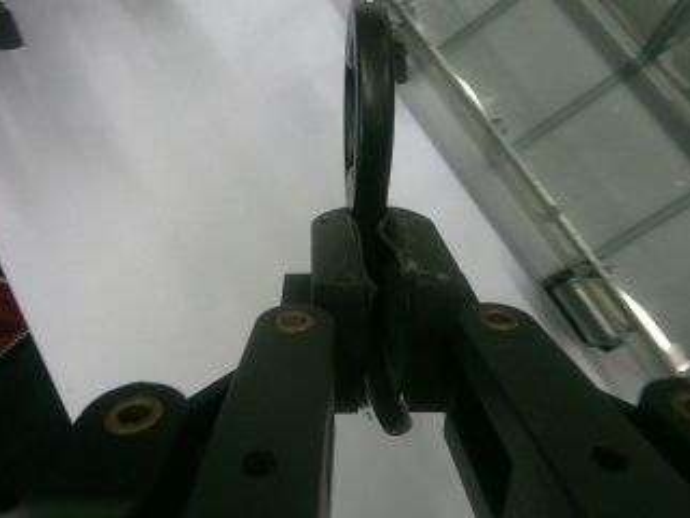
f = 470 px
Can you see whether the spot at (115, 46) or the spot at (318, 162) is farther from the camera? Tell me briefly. The more distant is the spot at (115, 46).
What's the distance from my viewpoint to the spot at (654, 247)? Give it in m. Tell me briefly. About 0.162 m.
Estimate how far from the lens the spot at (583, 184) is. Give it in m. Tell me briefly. Approximately 0.169 m.
